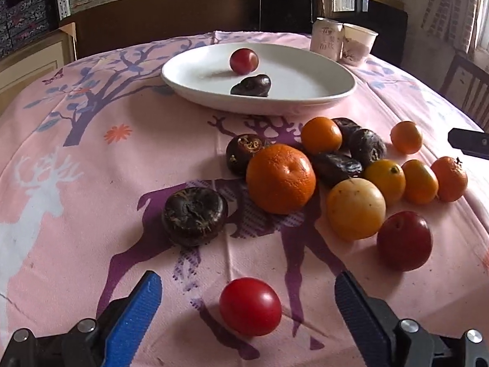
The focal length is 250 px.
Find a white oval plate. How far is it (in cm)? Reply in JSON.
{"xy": [309, 82], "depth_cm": 33.0}
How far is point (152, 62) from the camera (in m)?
0.394
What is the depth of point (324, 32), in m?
0.386
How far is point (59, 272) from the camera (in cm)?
13.5
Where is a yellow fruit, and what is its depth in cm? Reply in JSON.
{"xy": [355, 203], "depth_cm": 14.8}
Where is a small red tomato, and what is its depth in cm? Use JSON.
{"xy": [249, 306], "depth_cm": 11.0}
